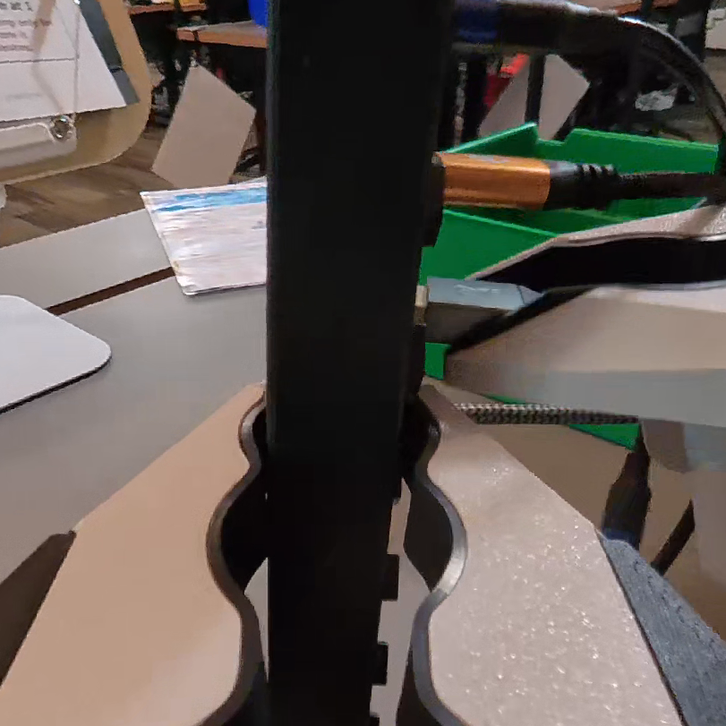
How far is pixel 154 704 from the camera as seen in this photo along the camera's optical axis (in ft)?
0.22

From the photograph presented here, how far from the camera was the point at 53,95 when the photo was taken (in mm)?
376

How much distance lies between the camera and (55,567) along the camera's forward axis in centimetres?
8.5

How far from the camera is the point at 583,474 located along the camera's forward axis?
1.141ft

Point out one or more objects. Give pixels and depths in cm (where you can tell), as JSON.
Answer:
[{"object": "black USB hub", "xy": [363, 74], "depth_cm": 8.6}, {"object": "green bin", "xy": [643, 158]}]

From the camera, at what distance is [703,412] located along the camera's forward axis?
0.11m

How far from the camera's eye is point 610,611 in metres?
0.08

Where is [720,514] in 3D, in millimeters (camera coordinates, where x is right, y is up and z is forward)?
(63, -28, 128)

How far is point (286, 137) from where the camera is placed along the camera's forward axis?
89 mm

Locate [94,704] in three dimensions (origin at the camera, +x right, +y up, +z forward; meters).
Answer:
(-0.027, -0.035, 0.067)

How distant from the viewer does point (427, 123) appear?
0.292 ft
